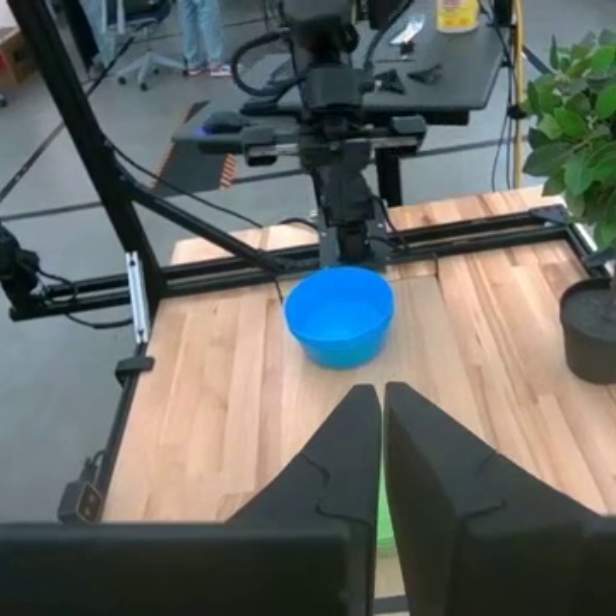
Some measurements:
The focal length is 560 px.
Hey, how wide's the bright blue round plastic bowl (meters)? Return JSON.
=> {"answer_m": 0.115}
How far do you reckon the bright blue round plastic bowl @ (339, 307) is from the dark pot @ (610, 331) (meters)? Return JSON.
=> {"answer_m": 0.333}
